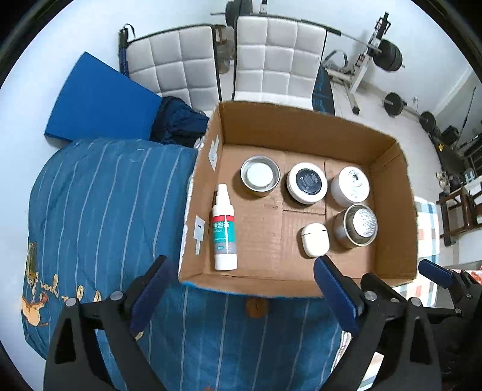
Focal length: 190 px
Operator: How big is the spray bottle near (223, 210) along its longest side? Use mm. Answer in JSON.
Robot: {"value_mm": 136}
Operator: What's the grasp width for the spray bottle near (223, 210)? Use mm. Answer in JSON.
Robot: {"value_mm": 34}
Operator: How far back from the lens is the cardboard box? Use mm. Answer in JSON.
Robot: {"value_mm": 282}
